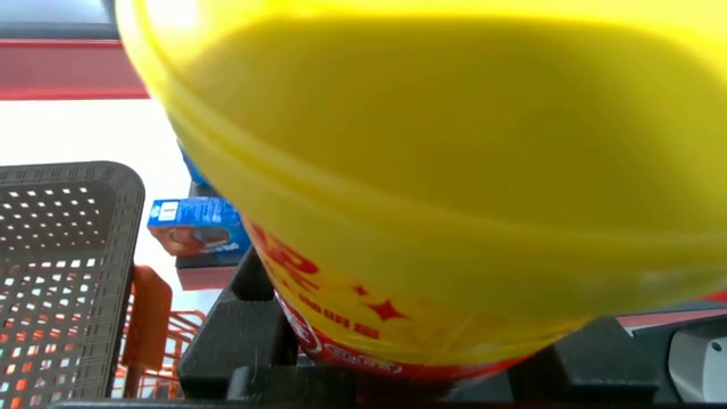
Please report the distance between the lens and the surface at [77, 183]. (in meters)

approx. 0.236 m

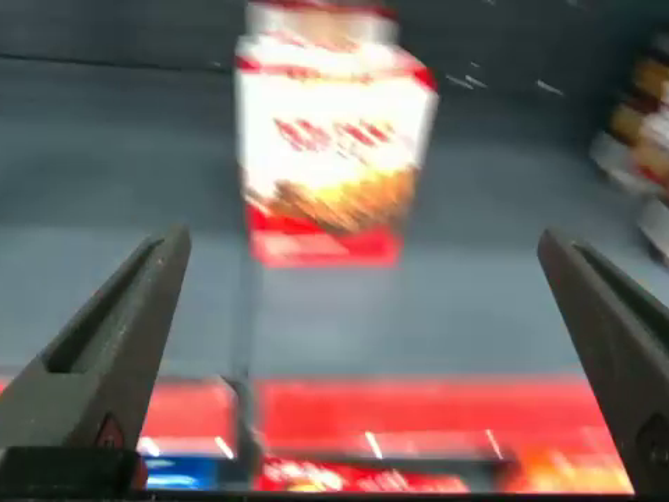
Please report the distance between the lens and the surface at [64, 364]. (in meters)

approx. 0.080 m

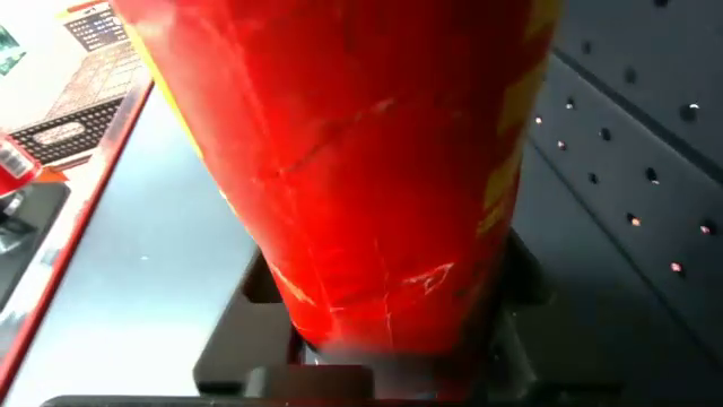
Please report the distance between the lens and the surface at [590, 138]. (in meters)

approx. 0.156 m

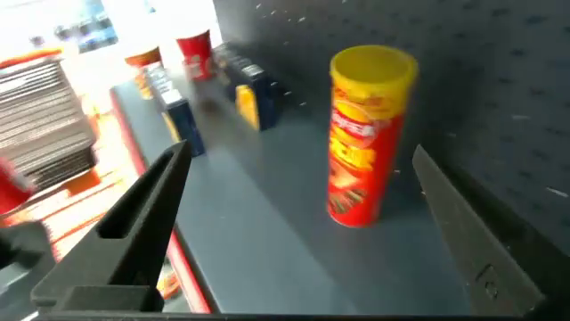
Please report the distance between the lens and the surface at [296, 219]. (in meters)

approx. 0.391 m

